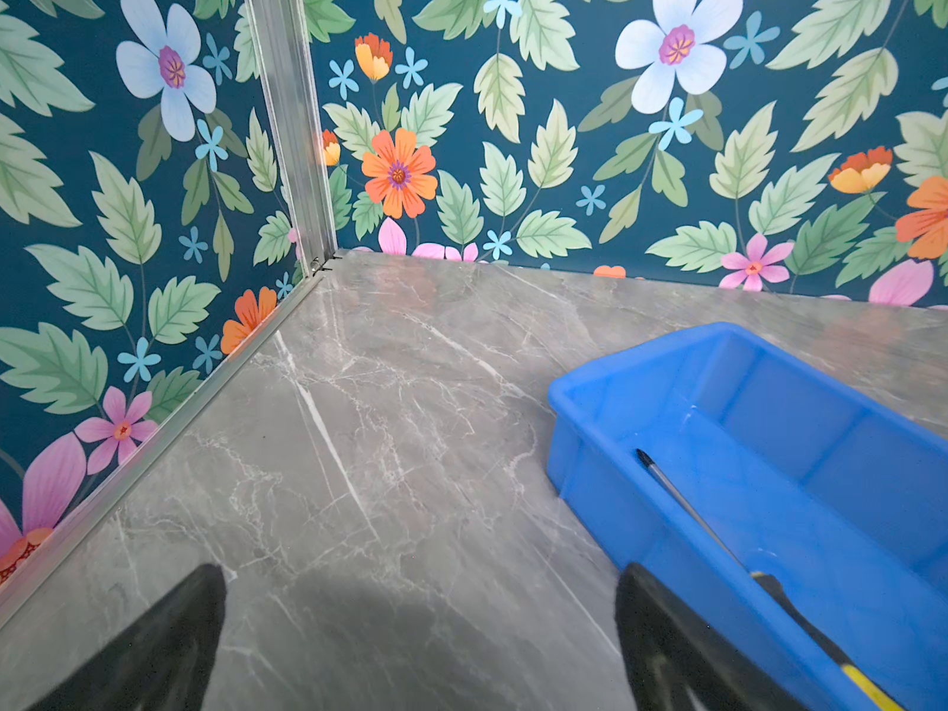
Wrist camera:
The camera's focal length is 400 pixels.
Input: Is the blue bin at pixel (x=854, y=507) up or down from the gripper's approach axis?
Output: Down
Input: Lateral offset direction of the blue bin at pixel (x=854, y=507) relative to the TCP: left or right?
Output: Right
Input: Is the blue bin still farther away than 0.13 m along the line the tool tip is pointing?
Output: No
